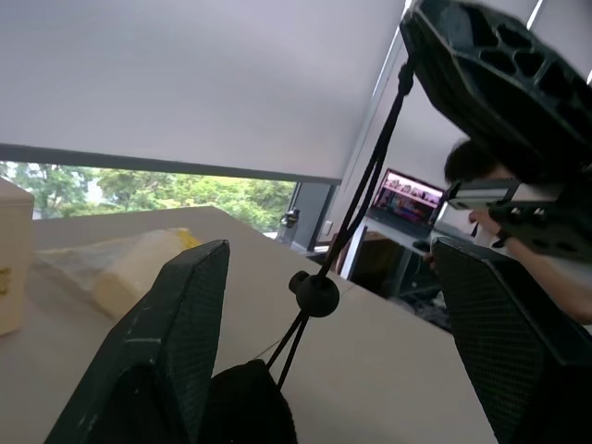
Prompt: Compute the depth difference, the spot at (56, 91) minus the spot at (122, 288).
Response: About 11.0 inches

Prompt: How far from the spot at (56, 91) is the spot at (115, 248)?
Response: About 17.0 inches

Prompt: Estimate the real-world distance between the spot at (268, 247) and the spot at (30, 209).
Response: About 17.9 inches

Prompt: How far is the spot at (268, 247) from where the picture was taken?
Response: About 28.2 inches

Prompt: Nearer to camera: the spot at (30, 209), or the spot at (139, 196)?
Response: The spot at (30, 209)

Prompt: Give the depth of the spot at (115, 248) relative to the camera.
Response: About 15.4 inches

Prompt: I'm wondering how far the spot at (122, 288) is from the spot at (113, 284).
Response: About 0.4 inches

